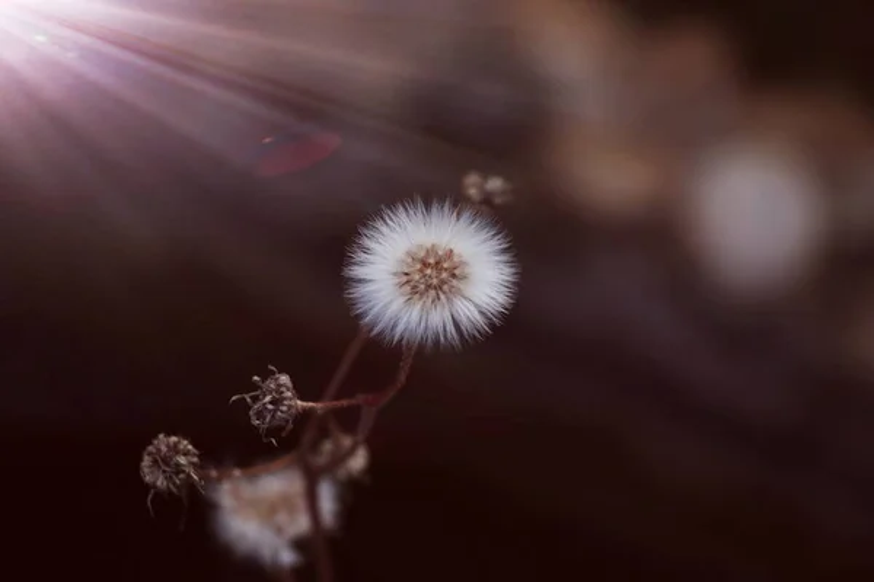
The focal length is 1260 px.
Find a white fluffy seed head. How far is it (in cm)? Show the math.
Location: (430, 274)
Opposite edges: (345, 277), (517, 272)
Apparent size = √((517 - 345)² + (277 - 272)²) = 172 px
True size ≈ 2.3 cm
Depth = focal length × true size / apparent size = 1260 × 2.3 / 172 = 16.8 cm
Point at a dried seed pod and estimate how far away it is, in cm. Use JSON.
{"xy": [273, 403], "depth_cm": 15.4}
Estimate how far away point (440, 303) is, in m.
0.169
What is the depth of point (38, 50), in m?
0.220
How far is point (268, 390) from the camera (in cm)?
15.5
